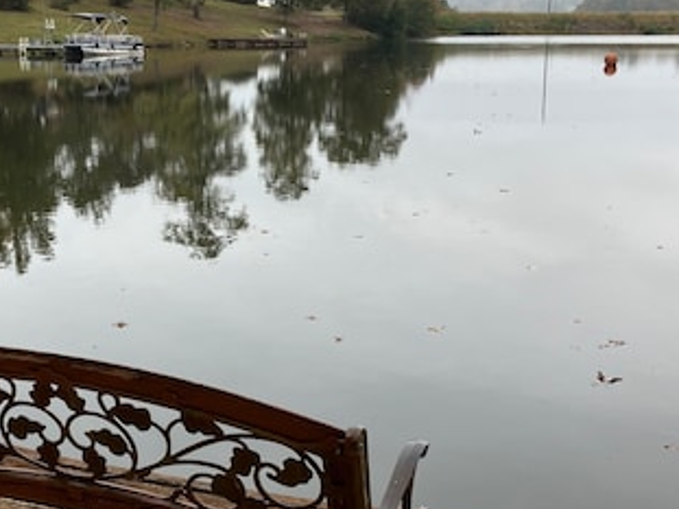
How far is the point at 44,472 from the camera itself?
102 inches

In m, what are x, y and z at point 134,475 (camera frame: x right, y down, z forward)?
(-0.50, 0.54, 2.41)

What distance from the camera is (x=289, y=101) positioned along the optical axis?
29520mm

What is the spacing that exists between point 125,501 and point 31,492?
29cm

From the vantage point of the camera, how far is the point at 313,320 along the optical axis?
8.67 metres

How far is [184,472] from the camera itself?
19.2 ft

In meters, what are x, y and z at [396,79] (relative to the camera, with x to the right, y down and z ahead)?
(2.08, -6.63, 39.76)

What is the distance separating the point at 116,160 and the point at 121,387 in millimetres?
16071

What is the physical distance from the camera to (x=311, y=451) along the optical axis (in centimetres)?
207

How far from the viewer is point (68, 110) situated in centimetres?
2529

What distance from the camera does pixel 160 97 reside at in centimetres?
2952

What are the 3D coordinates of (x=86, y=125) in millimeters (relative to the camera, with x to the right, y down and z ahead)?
(-5615, -2851, 22261)

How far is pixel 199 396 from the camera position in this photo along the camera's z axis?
2127 mm

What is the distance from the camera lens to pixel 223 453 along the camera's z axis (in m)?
6.18
